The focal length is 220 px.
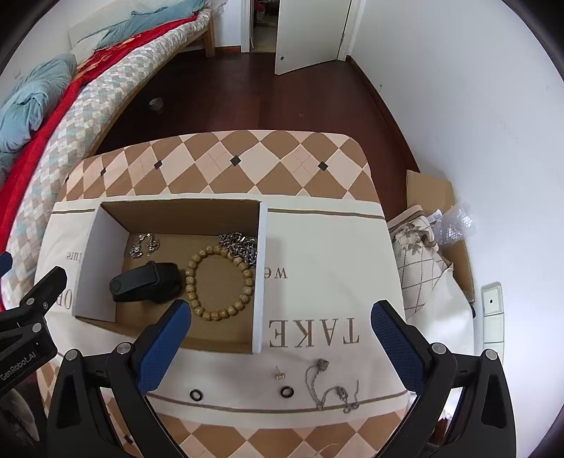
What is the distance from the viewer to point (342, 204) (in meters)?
0.27

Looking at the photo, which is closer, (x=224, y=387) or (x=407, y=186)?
(x=224, y=387)

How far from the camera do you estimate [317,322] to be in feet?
0.69

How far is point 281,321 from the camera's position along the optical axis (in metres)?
0.21

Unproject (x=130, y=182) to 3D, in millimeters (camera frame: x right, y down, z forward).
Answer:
(-221, -85, 258)

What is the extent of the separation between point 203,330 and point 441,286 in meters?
0.62

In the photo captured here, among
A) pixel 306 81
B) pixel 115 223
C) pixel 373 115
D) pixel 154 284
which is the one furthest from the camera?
pixel 306 81

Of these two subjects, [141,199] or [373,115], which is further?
[373,115]

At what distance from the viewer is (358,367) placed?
19.2 cm

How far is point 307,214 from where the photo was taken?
256 millimetres

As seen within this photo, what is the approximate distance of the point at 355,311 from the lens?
21.6cm

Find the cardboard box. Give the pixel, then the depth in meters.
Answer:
[106,247], 0.180 meters

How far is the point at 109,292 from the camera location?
181 millimetres

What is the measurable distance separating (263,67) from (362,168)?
1516 millimetres

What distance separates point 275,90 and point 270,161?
1.13 metres

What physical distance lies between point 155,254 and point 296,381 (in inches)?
8.14

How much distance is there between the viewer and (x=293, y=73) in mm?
1211

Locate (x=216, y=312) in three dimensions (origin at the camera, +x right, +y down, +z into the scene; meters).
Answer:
(-0.063, 0.072, 0.200)
